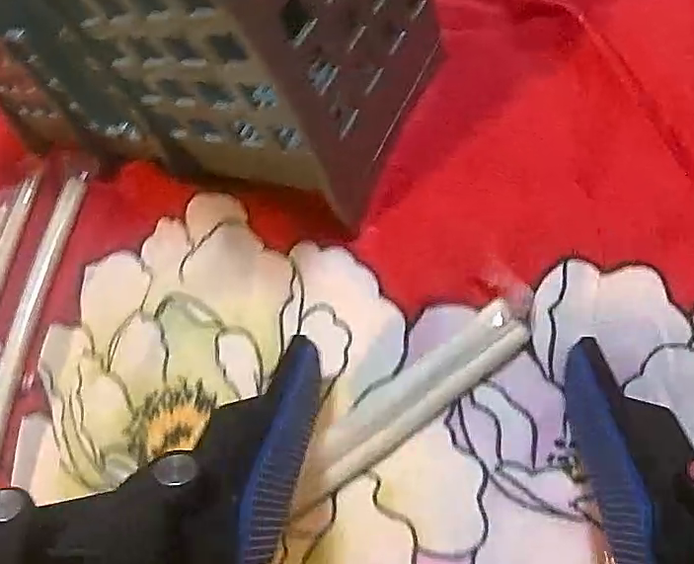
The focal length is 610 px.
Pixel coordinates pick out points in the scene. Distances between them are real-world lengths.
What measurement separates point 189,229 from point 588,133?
107 mm

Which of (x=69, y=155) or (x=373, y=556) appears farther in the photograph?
(x=69, y=155)

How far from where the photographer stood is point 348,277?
0.144 meters

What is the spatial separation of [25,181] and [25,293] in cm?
6.1

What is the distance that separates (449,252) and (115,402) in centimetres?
9.4

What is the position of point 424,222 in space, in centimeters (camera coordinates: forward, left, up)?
(14.2, -1.8, 1.4)

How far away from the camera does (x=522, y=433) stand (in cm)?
11.2

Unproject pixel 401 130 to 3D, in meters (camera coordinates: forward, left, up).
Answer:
(0.157, -0.014, 0.040)

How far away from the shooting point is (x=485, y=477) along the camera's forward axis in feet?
0.366

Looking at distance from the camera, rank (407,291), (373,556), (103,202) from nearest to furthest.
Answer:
(373,556) < (407,291) < (103,202)

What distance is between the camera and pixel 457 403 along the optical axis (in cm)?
12.1

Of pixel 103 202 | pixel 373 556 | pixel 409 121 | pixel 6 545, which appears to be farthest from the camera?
pixel 103 202

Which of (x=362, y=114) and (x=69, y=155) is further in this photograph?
(x=69, y=155)

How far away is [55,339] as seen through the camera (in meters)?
0.170

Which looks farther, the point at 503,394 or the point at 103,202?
the point at 103,202

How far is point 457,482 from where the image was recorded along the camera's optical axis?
113 millimetres

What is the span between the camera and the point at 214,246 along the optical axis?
15.7 centimetres

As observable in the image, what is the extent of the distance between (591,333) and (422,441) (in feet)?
0.133

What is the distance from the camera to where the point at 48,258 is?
18.8 cm

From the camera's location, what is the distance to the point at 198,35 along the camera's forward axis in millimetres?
112

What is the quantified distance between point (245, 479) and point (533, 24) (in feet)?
0.453

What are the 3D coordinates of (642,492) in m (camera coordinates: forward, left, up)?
(0.072, -0.039, -0.030)

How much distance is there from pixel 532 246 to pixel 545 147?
26 mm
